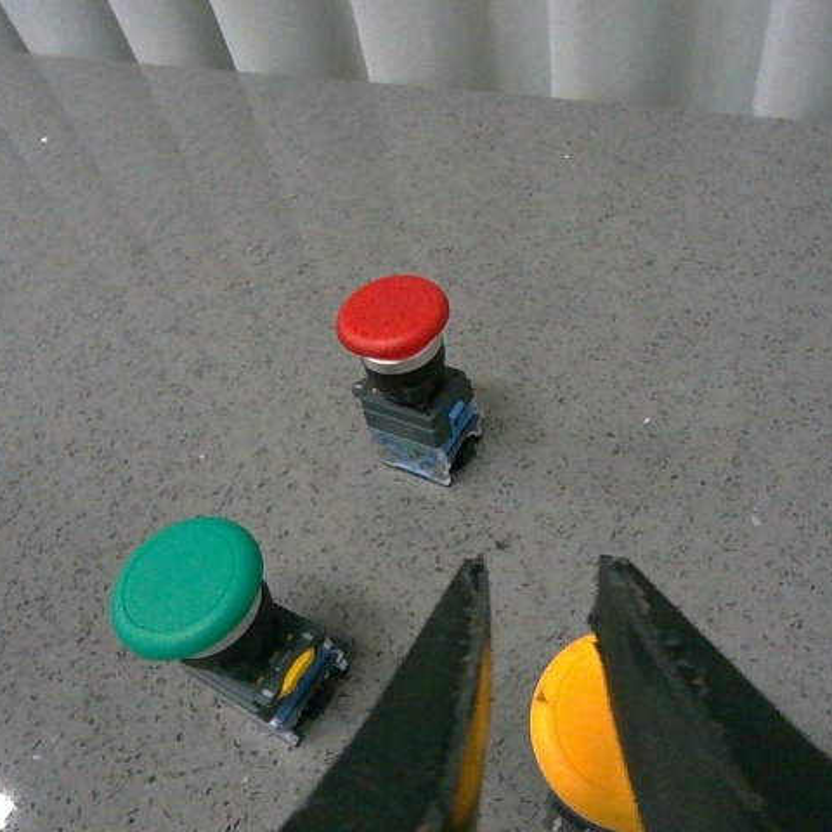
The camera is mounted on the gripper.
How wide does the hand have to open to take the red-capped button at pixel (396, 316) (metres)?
0.036
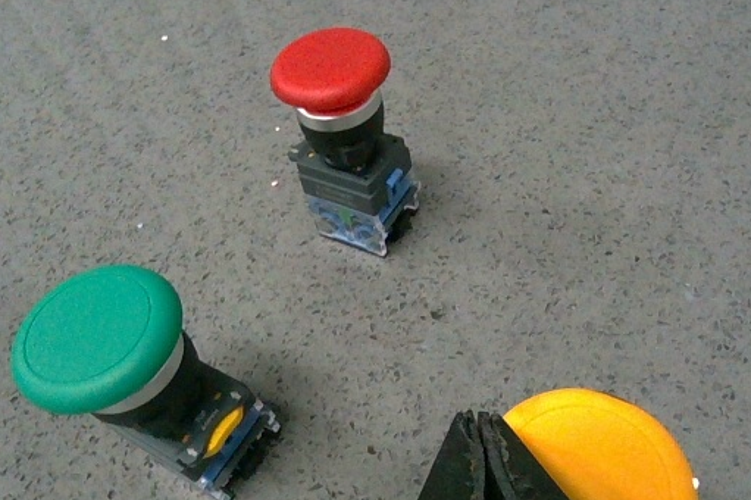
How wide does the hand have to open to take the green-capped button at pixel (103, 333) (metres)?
0.037
